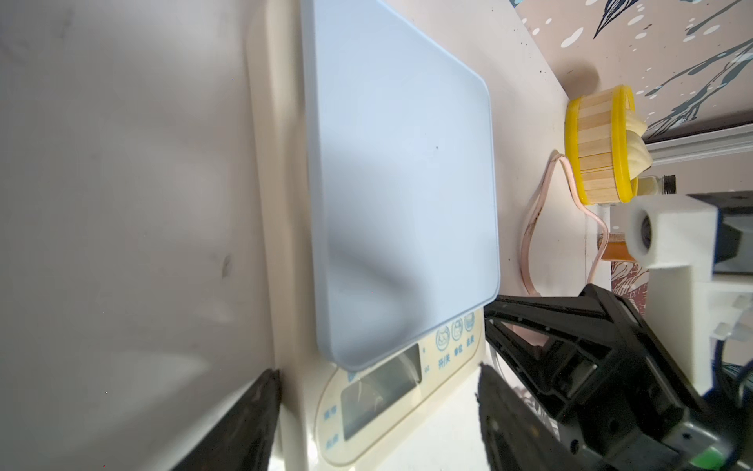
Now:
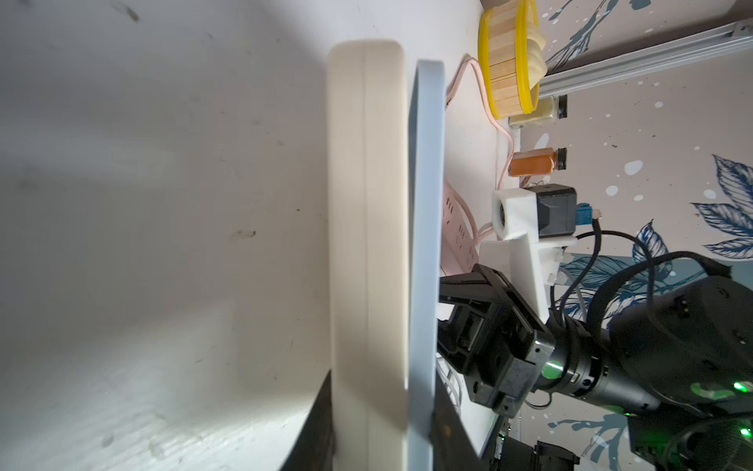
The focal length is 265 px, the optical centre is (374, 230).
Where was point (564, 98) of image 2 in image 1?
[671, 179]
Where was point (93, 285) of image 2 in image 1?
out of view
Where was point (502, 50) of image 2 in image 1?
[595, 142]
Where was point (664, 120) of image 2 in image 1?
out of view
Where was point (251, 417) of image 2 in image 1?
out of view
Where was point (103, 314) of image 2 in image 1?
out of view
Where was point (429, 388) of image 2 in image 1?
moved
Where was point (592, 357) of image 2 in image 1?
moved
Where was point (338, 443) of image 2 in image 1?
moved
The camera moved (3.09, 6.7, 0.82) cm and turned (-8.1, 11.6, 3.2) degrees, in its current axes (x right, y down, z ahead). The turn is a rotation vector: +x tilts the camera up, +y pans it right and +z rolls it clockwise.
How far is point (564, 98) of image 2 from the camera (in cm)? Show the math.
Same point in image 1: (671, 179)
Lens distortion: small, but non-square pixels can throw off triangulation
Depth by eye ≈ 53.2 cm
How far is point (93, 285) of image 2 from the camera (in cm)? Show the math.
Same point in image 1: out of view, so can't triangulate
Depth by eye ≈ 8.8 cm
